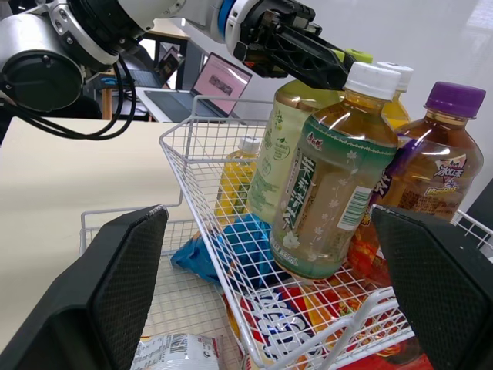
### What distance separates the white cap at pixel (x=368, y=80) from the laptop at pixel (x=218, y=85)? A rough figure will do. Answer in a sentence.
A straight line from the white cap at pixel (x=368, y=80) to the laptop at pixel (x=218, y=85) would be 1237mm long.

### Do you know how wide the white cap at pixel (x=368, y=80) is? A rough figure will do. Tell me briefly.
The white cap at pixel (x=368, y=80) has a width of 16mm.

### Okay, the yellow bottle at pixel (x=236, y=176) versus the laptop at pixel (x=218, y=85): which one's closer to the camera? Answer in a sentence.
Of the yellow bottle at pixel (x=236, y=176) and the laptop at pixel (x=218, y=85), the camera is closer to the yellow bottle.

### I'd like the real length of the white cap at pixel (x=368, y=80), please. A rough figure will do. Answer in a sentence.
The actual length of the white cap at pixel (x=368, y=80) is close to 29mm.

